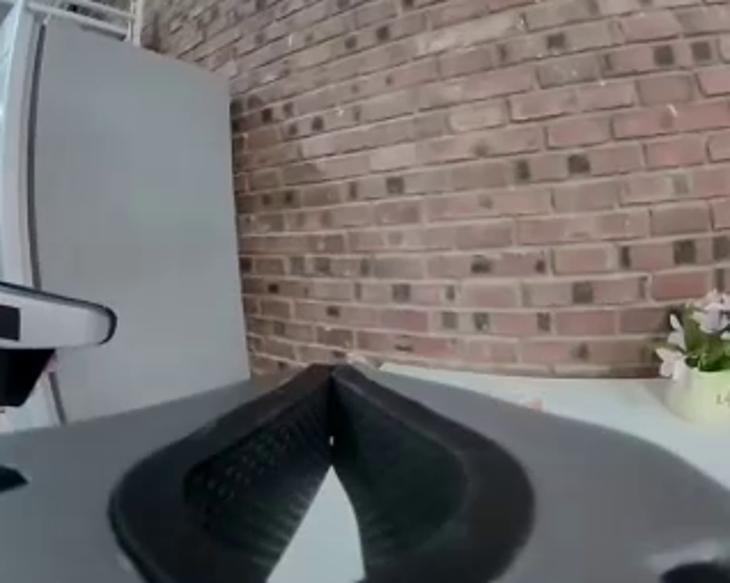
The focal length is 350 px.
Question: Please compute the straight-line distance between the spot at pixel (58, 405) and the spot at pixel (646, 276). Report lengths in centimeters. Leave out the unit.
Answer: 106.0

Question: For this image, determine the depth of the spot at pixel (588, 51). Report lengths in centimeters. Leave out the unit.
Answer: 48.1

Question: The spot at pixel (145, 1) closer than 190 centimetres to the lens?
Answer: yes

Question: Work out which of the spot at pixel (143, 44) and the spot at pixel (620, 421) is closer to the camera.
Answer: spot at pixel (620, 421)

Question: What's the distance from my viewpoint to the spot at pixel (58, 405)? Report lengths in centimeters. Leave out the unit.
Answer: 49.4

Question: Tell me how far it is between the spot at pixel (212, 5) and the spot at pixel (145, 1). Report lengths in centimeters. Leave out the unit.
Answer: 54.1

